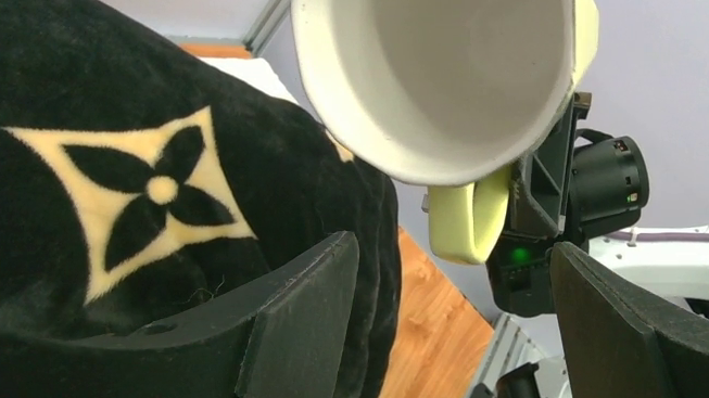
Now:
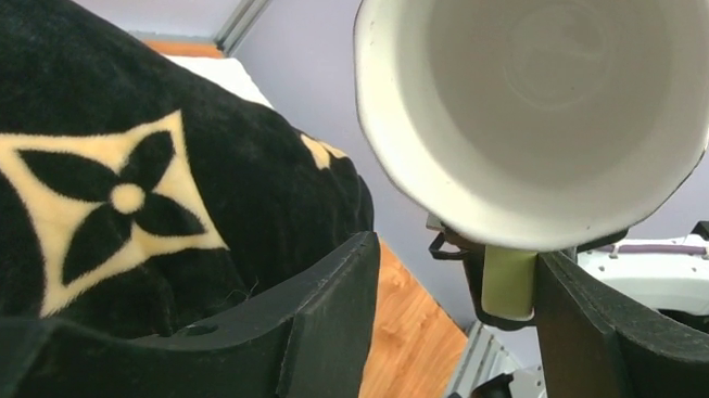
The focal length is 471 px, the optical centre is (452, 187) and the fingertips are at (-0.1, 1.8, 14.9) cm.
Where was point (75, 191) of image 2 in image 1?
[114, 183]
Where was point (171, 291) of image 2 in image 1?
[204, 277]
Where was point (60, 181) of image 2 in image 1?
[100, 174]
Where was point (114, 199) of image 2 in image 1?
[150, 190]
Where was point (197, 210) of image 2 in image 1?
[226, 201]
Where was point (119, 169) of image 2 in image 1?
[154, 162]
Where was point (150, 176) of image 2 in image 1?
[182, 168]
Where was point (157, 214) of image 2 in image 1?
[190, 204]
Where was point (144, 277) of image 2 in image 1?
[179, 264]
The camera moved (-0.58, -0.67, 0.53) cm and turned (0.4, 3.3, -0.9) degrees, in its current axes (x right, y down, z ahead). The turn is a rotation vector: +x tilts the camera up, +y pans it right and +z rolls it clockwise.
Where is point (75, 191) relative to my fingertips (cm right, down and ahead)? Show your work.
In image 1: (114, 183)
Lens distortion: small
With the camera's turn undone = (114, 183) rotated by (-0.4, -3.3, 0.9) degrees = (71, 180)
Disparity in y = 180 - 191 = -11 px
Pixels from centre = 180 - 187 = -7 px
Depth = (focal length × move down - pixels from centre × move ahead) / disparity = (471 × (-0.67) - (-7) × 0.53) / (-11) = (-315.57 - (-3.71)) / (-11) = -311.86 / (-11) = 28.4 cm
Right of the camera ≈ -23.1 cm
Down from the camera ≈ 0.3 cm
From the fingertips = (right, down, depth) - fingertips = (-23.1, 0.3, 28.4) - (-0.1, 1.8, 14.9) = (-23.0, -1.5, 13.5) cm
Is that point where the fingertips would close? no
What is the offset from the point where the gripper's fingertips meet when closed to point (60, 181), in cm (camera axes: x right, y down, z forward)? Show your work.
In image 1: (100, 174)
Lens distortion: small, but there's too little parallax to triangulate reliably
Depth ≈ 27.4 cm
Right of the camera ≈ -23.2 cm
Down from the camera ≈ -0.3 cm
From the fingertips = (right, down, depth) - fingertips = (-23.2, -0.3, 27.4) - (-0.1, 1.8, 14.9) = (-23.1, -2.1, 12.5) cm
Is that point where the fingertips would close? no
